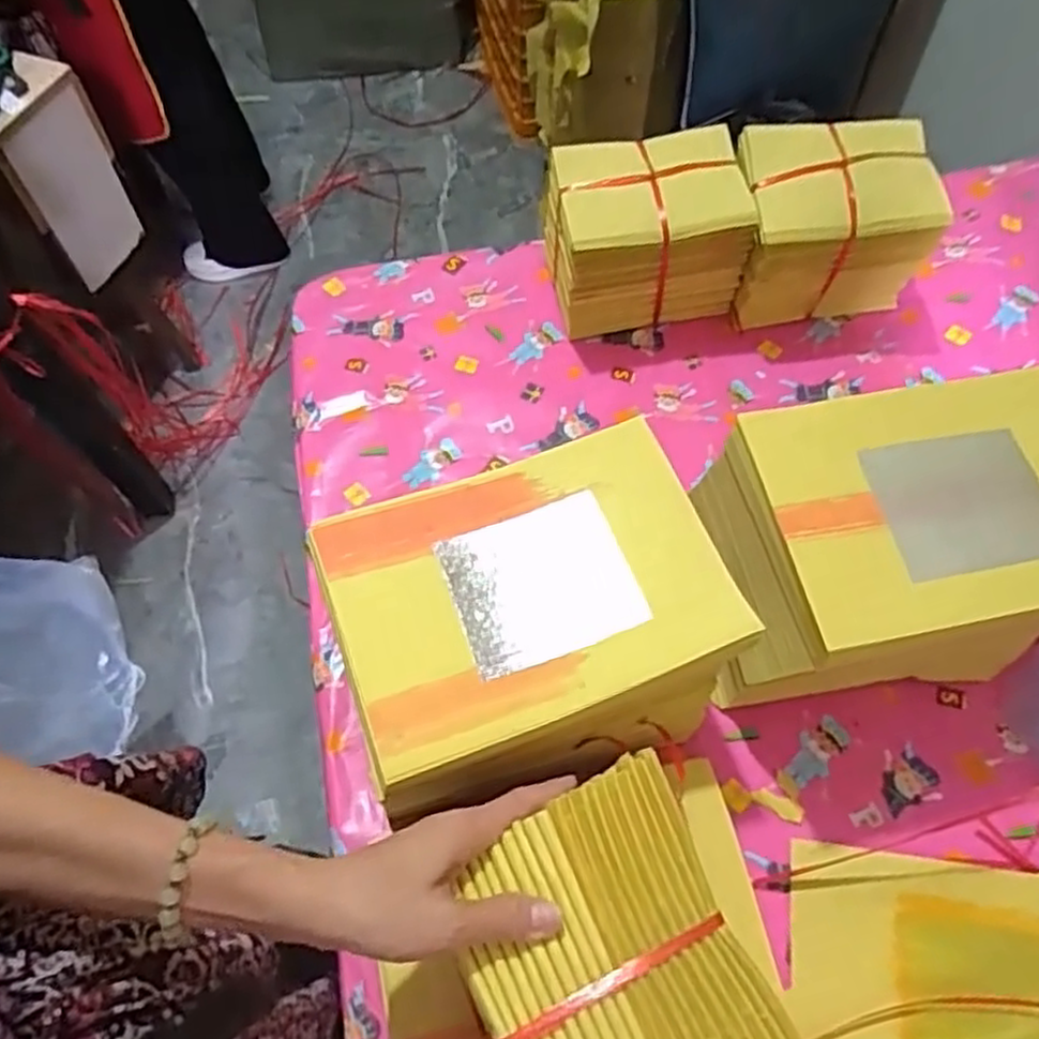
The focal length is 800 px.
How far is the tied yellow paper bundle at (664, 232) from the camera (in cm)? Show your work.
Opposite edges: (655, 137), (653, 326)
True size ≈ 18.1 cm
Size in the image = √((655 − 653)² + (326 − 137)²) = 189 px
Depth = focal length × true size ÷ size in the image = 800 × 18.1 ÷ 189 = 76.6 cm
